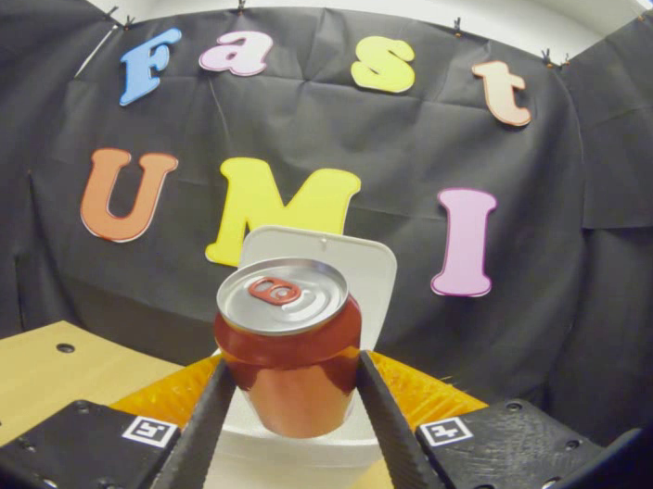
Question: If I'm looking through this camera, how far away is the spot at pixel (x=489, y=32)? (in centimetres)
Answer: 68.0 centimetres

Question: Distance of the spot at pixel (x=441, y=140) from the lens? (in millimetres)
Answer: 699 millimetres

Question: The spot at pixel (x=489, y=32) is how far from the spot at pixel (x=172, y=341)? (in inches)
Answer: 60.5 inches

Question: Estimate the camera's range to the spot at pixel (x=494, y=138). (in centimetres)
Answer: 68.3 centimetres

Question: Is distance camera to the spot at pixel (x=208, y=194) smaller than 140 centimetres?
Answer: yes

